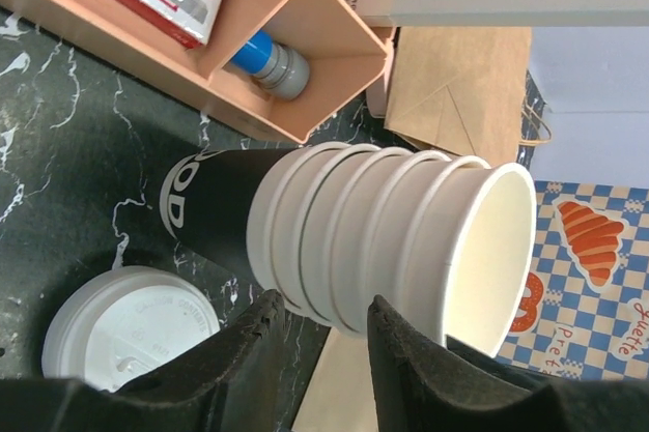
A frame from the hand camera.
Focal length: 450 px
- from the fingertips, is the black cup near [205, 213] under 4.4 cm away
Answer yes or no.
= no
